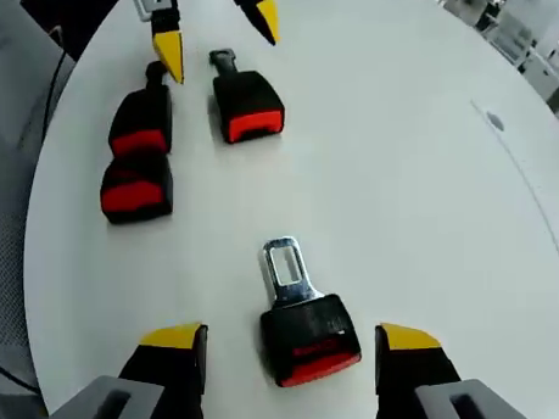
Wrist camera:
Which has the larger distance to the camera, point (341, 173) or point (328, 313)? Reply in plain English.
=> As for point (341, 173) and point (328, 313), the farther away is point (341, 173).
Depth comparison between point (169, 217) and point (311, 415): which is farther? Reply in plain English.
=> Comparing how far point (169, 217) and point (311, 415) are from the camera, the farther is point (169, 217).
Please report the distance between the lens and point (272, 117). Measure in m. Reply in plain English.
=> From where the picture was taken, point (272, 117) is about 0.195 m away.
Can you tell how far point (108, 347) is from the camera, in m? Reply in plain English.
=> The distance between the lens and point (108, 347) is 0.127 m.
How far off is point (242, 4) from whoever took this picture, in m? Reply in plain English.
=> In this image, the depth of point (242, 4) is roughly 0.183 m.
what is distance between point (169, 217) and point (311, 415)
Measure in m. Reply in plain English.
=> As the crow flies, point (169, 217) to point (311, 415) is 0.166 m.
